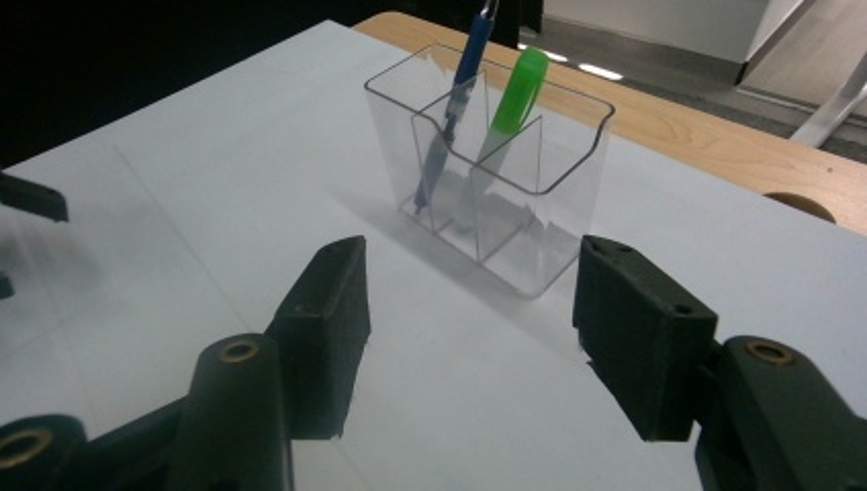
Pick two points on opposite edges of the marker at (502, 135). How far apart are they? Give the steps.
Real span ≈ 10.5 cm
Edge pixels: (462, 230), (539, 50)
Span in the image = √((539 - 462)² + (230 - 50)²) = 196 px
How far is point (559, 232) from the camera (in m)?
0.23
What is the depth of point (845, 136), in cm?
121.7
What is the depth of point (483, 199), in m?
0.23
